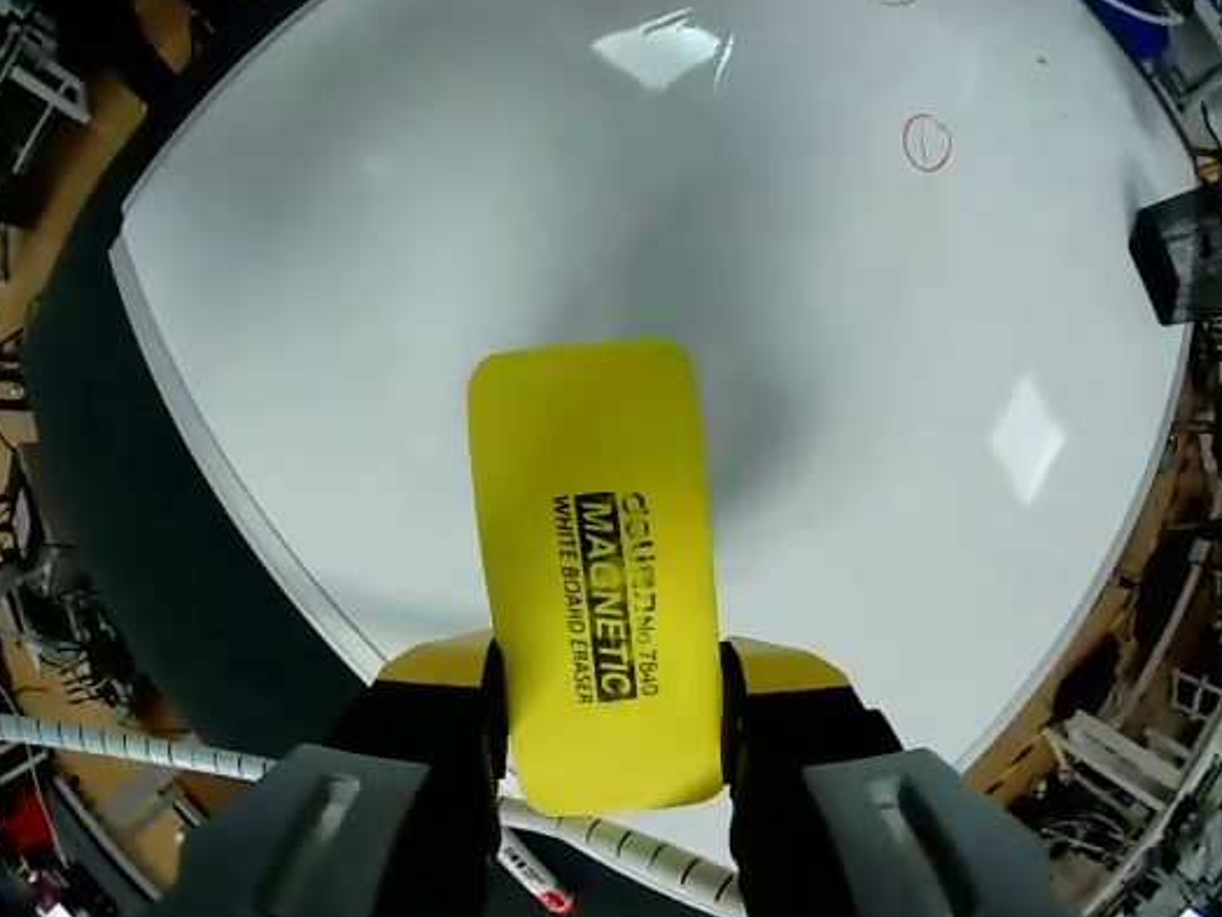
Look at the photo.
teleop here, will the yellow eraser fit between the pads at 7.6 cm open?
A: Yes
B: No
A

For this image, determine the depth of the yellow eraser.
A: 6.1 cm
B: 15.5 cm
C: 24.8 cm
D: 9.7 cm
D

